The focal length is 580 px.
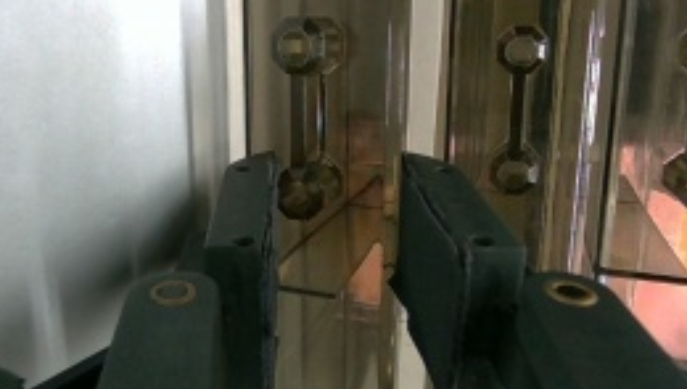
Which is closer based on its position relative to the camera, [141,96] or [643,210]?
[141,96]

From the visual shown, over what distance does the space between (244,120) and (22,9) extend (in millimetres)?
44

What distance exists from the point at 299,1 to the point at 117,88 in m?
0.04

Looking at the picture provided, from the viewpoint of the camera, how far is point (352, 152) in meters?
0.10

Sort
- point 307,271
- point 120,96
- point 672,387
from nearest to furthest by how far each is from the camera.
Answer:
point 672,387, point 120,96, point 307,271

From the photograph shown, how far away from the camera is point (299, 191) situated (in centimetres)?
9.6

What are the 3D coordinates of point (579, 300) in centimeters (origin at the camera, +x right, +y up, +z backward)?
(2.6, -1.2, -6.8)

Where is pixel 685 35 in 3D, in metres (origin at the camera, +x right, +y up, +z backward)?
(0.065, 0.031, -0.114)

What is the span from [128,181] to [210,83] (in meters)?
0.02

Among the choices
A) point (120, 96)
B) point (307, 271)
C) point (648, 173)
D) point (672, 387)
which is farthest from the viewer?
point (648, 173)

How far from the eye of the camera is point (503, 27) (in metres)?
0.11

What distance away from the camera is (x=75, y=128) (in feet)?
0.24

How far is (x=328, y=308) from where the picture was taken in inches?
4.15

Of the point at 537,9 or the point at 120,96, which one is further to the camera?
the point at 537,9

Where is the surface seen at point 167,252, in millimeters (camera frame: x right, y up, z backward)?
(-29, -10, -92)

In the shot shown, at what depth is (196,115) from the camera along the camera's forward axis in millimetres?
100

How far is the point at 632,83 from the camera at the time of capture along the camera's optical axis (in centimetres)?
12.0

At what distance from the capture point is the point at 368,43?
96mm

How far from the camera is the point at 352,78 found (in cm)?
9.7

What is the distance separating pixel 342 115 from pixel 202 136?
24 millimetres

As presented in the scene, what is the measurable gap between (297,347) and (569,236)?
0.192ft

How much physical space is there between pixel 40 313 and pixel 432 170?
6.0 centimetres

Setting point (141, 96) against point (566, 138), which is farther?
point (566, 138)
